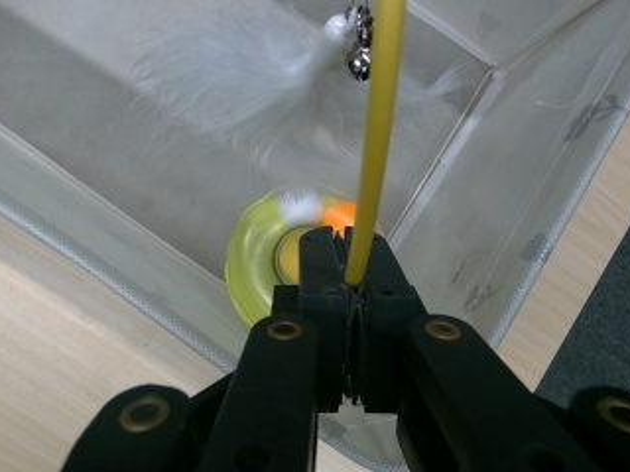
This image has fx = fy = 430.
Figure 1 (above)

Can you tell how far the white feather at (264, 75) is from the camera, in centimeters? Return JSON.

{"answer_cm": 34.1}

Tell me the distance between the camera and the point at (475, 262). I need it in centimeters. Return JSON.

{"answer_cm": 19.3}

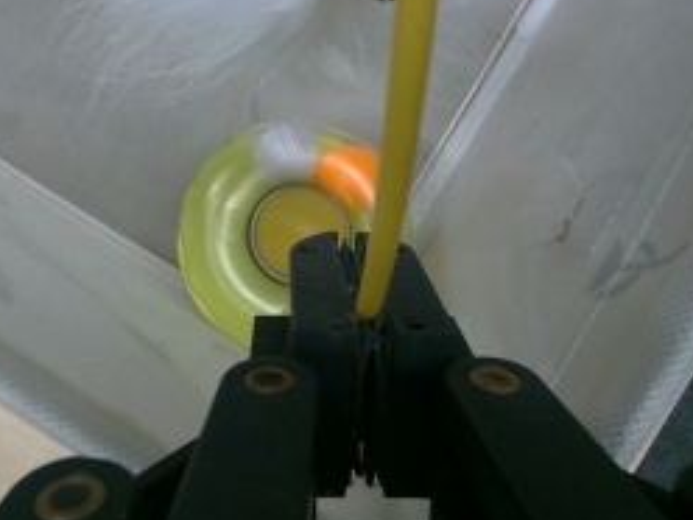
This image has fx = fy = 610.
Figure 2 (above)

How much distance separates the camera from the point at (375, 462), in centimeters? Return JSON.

{"answer_cm": 8.6}

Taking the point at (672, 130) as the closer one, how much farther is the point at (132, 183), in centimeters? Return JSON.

{"answer_cm": 13.9}

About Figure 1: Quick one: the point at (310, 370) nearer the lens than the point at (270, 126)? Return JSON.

{"answer": true}

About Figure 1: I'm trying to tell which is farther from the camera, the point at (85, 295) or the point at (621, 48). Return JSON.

{"answer": "point at (85, 295)"}

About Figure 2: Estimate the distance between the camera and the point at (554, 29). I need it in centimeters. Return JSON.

{"answer_cm": 26.7}

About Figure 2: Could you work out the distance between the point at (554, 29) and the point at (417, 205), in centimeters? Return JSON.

{"answer_cm": 9.5}

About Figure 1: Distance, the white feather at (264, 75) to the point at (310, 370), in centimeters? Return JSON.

{"answer_cm": 31.6}

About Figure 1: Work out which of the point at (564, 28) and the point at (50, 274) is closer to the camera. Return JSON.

{"answer": "point at (564, 28)"}

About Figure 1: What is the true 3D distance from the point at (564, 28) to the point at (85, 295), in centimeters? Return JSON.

{"answer_cm": 38.4}

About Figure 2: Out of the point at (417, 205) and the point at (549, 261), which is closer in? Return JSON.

{"answer": "point at (549, 261)"}

